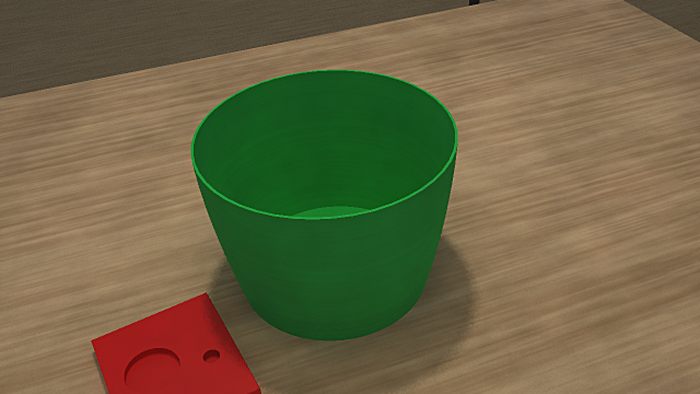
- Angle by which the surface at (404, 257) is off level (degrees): 84
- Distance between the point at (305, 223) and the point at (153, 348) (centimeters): 13.5
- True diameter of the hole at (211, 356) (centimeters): 1.0
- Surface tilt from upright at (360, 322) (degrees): 11
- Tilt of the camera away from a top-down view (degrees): 51
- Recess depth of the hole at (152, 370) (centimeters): 0.4
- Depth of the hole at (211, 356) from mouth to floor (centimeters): 0.5
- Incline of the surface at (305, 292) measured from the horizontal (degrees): 82
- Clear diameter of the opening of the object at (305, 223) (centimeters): 14.7
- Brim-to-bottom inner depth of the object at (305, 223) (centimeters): 10.4
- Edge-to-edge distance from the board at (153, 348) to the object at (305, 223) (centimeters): 1.9
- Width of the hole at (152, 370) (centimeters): 3.1
